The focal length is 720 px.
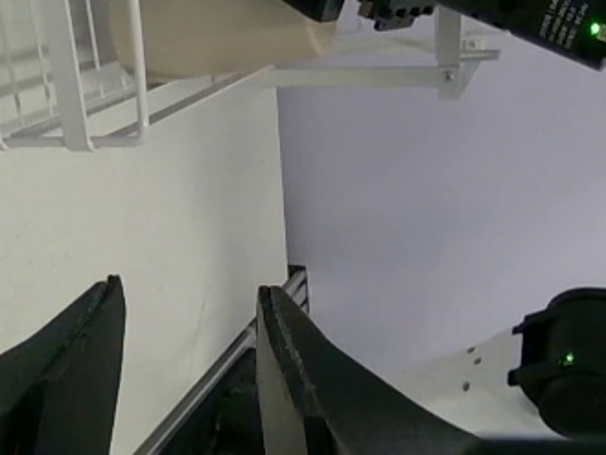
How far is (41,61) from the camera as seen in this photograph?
43.7 cm

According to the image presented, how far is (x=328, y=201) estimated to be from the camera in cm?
92.7

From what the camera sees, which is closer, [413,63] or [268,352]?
[268,352]

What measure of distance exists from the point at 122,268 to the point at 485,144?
0.464 m

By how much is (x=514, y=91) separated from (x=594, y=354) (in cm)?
38.8

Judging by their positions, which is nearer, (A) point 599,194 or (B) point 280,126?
(A) point 599,194

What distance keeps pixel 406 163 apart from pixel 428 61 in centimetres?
30.3

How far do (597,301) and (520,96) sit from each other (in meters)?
0.341

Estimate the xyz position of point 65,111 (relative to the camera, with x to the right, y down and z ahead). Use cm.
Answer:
(-11.2, -5.5, 32.7)

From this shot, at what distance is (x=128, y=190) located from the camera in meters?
0.557

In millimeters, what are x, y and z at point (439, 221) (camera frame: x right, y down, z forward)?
(161, -7, 892)

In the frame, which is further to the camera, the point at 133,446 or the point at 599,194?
the point at 599,194

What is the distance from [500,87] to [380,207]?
199 millimetres

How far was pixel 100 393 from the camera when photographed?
11.9 cm

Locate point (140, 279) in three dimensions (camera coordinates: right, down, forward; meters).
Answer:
(-0.134, 0.042, 0.584)

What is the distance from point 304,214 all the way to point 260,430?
0.326m

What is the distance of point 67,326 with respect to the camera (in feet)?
0.363

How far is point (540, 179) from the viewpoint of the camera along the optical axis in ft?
2.748

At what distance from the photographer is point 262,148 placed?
817 millimetres

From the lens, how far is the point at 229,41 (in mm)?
433

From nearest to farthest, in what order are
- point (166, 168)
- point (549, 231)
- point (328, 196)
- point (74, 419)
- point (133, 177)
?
point (74, 419)
point (133, 177)
point (166, 168)
point (549, 231)
point (328, 196)

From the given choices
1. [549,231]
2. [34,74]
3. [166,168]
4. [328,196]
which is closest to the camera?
[34,74]

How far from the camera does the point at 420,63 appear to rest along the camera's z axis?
1.911 ft
